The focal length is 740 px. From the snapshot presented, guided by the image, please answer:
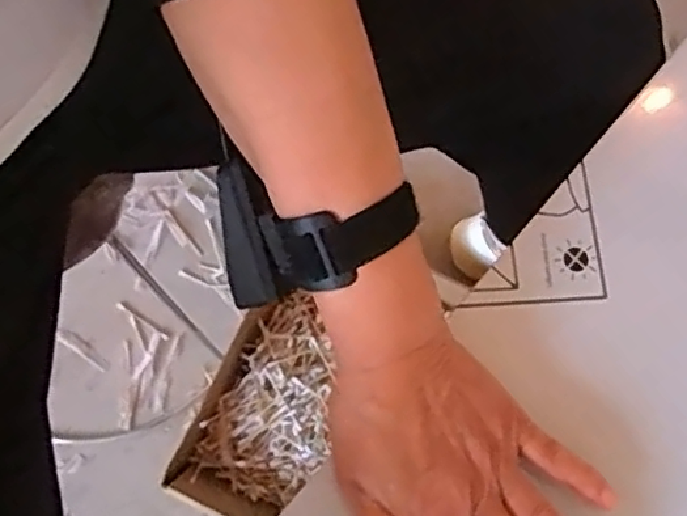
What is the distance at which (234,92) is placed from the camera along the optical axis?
30.6 cm

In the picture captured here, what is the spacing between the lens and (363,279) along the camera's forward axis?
32.3 centimetres

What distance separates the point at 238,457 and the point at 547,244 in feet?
1.568

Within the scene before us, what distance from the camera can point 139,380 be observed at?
2.739 feet

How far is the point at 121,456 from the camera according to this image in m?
0.858

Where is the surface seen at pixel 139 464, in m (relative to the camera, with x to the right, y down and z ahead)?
(-0.228, 0.235, 0.866)

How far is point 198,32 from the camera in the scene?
11.82 inches

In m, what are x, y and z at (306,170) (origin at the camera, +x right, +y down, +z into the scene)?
(-0.014, -0.036, 0.309)

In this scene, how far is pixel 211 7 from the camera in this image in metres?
0.289

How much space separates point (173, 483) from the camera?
2.397 feet

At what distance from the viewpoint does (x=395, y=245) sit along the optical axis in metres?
0.332

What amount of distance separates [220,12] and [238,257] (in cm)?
11.9

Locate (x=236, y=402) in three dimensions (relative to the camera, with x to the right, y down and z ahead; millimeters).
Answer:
(-110, 153, 796)

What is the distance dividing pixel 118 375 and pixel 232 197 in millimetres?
542

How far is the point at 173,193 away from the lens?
2.946ft
